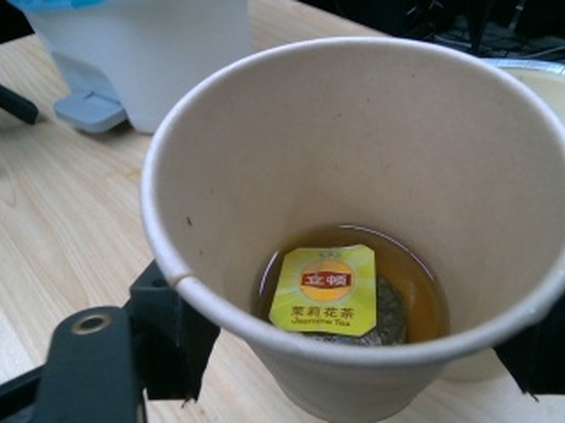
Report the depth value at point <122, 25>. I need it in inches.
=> about 12.0 inches
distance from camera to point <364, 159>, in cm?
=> about 11.0 centimeters
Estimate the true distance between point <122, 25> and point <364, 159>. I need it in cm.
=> about 27.5 centimeters
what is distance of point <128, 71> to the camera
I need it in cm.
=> about 33.7 centimeters
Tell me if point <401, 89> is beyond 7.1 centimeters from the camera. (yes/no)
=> yes
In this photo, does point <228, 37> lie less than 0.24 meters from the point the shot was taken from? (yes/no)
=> no
